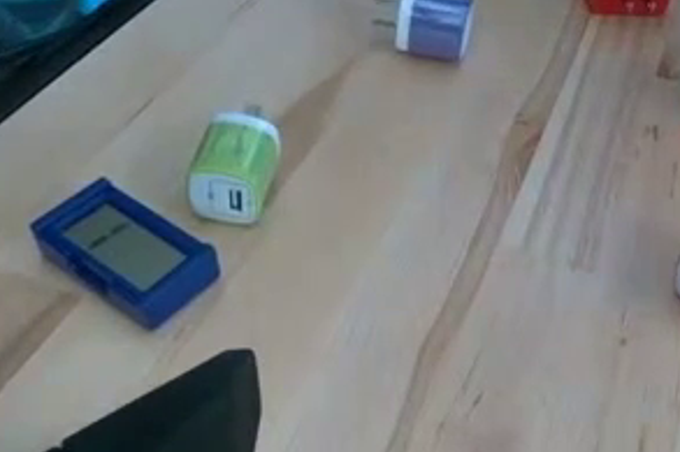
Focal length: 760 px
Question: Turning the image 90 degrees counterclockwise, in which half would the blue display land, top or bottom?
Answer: bottom

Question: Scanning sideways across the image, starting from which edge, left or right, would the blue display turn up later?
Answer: right

